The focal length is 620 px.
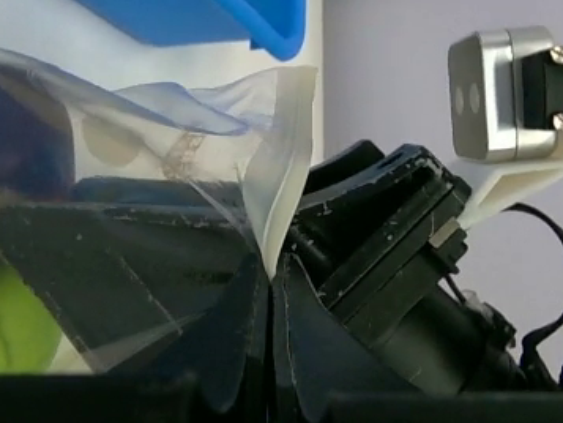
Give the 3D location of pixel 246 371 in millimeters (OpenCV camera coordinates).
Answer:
(-5, 21, 80)

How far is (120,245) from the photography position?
16.3cm

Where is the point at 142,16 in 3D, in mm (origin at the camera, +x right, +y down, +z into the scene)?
(-101, -142, 442)

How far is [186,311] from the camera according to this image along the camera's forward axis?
0.163m

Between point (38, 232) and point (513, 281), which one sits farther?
point (513, 281)

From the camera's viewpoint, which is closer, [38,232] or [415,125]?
[38,232]

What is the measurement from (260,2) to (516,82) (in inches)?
13.35

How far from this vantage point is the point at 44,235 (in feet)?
0.534

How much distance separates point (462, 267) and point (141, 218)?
65.2 cm

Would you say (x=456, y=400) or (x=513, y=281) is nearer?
(x=456, y=400)

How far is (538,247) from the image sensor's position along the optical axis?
722 millimetres

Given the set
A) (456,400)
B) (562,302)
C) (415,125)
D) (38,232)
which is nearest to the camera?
(456,400)

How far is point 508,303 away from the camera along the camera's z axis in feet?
2.378

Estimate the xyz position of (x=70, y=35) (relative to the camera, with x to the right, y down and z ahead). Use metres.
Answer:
(-0.151, -0.126, 0.431)

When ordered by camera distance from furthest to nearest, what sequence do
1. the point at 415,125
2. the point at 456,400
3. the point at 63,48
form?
the point at 415,125 → the point at 63,48 → the point at 456,400

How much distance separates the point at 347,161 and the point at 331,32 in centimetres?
70.8

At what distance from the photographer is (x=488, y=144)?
197mm

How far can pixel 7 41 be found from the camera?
38.0 centimetres

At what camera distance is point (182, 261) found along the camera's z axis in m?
0.162

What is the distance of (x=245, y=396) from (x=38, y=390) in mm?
38

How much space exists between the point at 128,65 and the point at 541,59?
0.368 meters

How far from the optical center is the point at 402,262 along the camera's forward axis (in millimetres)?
195

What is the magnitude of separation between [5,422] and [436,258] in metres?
0.176
